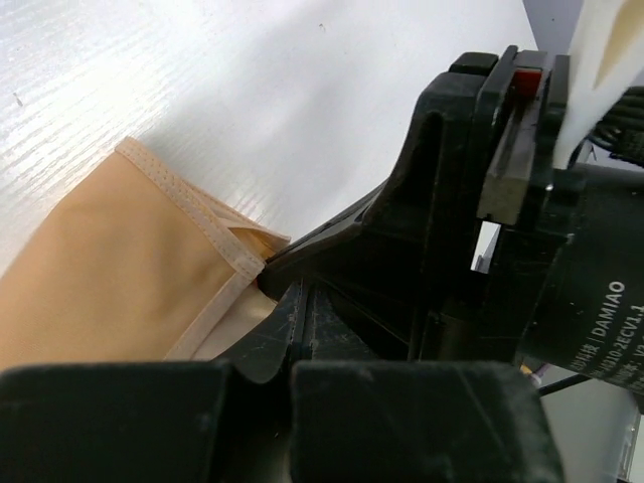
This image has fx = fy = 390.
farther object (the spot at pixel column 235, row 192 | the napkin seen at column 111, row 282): The spot at pixel column 235, row 192.
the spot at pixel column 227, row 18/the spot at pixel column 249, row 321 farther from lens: The spot at pixel column 227, row 18.
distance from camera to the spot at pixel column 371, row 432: 3.1 centimetres.
